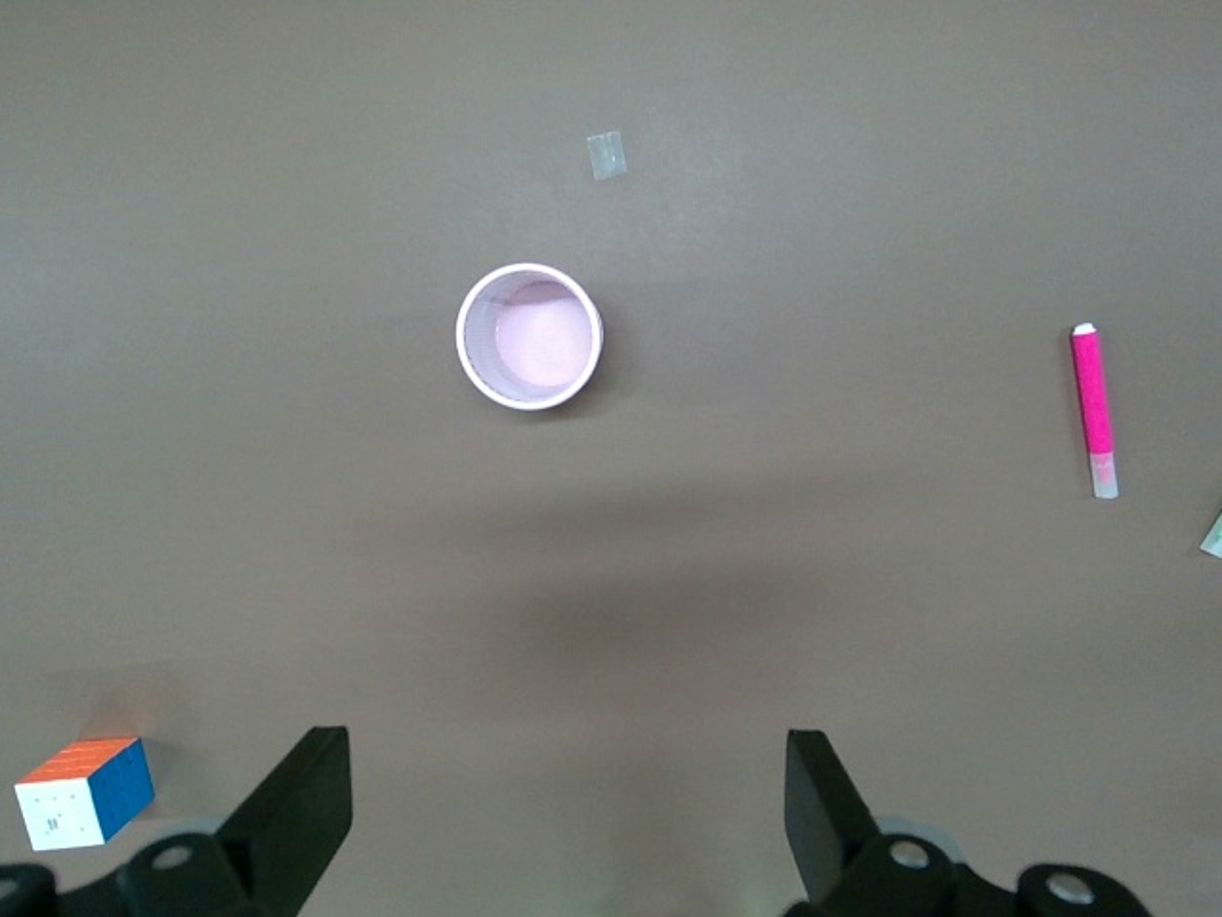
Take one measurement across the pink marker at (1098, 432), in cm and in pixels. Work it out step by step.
Actual size: about 13.3 cm
Edges: (1083, 323), (1107, 497)
Apparent size = sqrt((1107 - 1083)^2 + (497 - 323)^2) = 176 px
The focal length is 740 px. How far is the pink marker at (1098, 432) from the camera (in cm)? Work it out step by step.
Depth = focal length * actual size / apparent size = 740 * 13.3 / 176 = 55.9 cm
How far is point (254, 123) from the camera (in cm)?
53.2
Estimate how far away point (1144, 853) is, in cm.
61.6
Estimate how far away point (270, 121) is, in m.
0.531
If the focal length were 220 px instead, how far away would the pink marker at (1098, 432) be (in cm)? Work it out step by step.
Depth = focal length * actual size / apparent size = 220 * 13.3 / 176 = 16.6 cm
